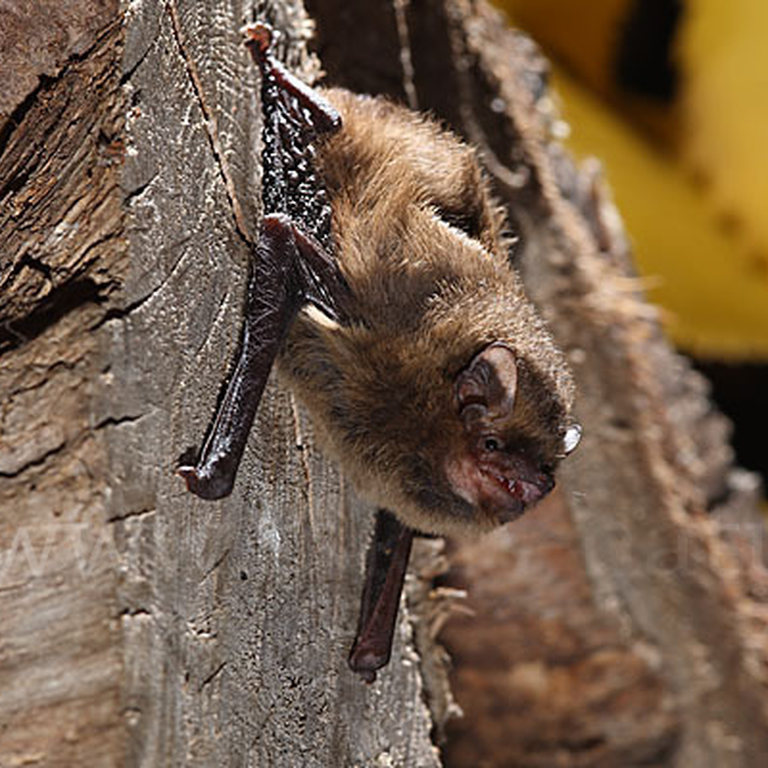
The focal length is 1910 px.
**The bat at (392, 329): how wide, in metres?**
I'd put it at 0.030 m.

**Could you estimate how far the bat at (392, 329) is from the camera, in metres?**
Approximately 0.185 m.

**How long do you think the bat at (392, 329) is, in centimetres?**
It's about 6.3 cm long.

